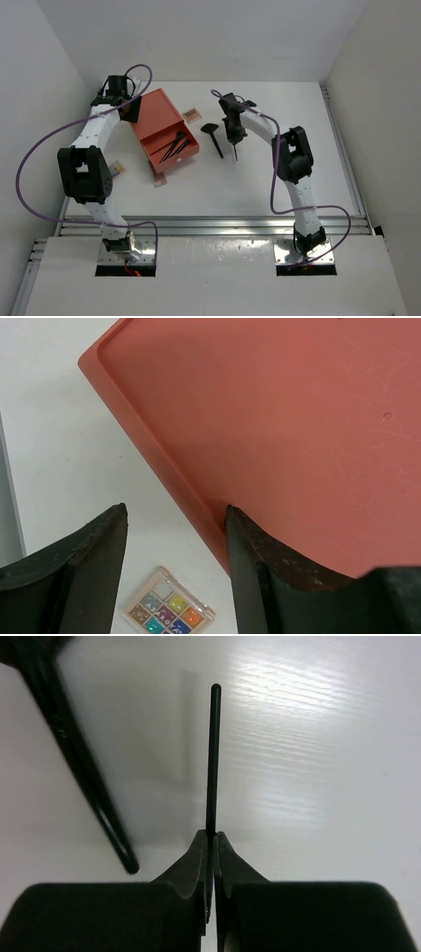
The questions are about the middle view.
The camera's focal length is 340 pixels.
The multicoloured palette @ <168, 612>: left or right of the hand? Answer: left
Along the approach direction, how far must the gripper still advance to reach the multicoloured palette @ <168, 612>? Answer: 2.7 cm
